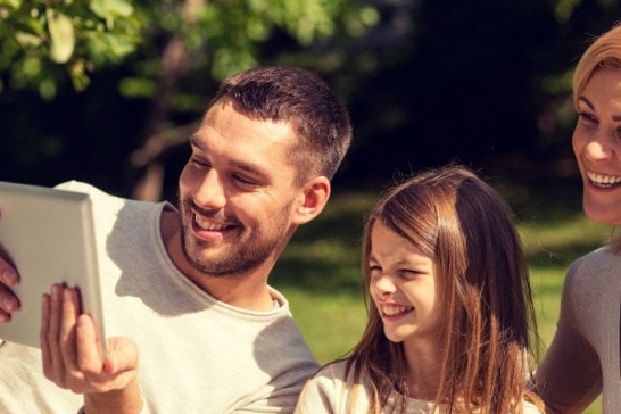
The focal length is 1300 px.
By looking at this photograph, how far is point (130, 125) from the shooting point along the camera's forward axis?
16.4m

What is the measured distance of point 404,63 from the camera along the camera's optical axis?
1659cm

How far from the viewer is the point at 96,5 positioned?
4214 mm

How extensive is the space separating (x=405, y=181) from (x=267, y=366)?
0.53 meters

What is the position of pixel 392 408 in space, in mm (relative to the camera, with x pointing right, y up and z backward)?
(178, -437, -2806)

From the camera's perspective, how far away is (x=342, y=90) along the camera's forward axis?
1622cm

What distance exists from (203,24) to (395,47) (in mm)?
6760

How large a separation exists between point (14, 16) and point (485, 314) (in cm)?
220

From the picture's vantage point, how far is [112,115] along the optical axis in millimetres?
16335

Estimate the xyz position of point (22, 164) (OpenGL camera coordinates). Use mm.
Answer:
(-3631, 535, -16599)

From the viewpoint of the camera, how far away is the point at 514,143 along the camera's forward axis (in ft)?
55.3

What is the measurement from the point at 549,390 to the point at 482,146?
1398 cm

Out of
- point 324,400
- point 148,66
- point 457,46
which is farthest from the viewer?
point 457,46

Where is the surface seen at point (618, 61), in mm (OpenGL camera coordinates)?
(649, 306, -2736)

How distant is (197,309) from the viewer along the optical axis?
301 centimetres

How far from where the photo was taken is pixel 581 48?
14.9m

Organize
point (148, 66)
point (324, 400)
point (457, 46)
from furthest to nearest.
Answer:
1. point (457, 46)
2. point (148, 66)
3. point (324, 400)

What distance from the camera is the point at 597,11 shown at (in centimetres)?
1544

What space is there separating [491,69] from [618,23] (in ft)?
43.8

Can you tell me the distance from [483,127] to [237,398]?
1406cm

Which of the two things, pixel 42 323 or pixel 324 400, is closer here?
pixel 42 323

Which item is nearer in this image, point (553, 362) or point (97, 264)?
point (97, 264)
